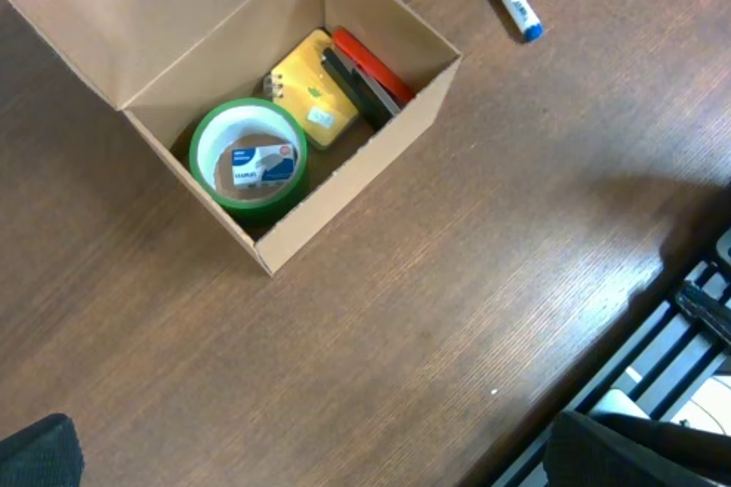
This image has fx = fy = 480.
Q: The marker at pixel (530, 31) is the destination. Which way should the tape roll at pixel (247, 117) be pushed: left or right?
A: Right
Q: Looking from the marker at pixel (530, 31) in the image, is the tape roll at pixel (247, 117) up or down?
A: Down
Q: Does pushing the gripper 60 centimetres ahead make its fingertips undershoot the marker at pixel (530, 31)?
A: No
